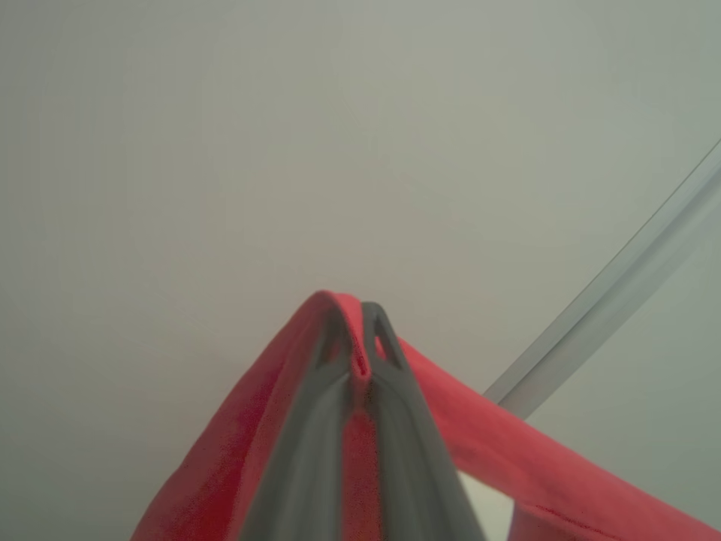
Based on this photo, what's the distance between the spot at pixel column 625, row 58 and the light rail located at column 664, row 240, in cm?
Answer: It comes to 19.9cm.
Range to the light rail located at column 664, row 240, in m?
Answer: It's about 0.390m away.
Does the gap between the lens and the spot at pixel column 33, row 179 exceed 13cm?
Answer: Yes
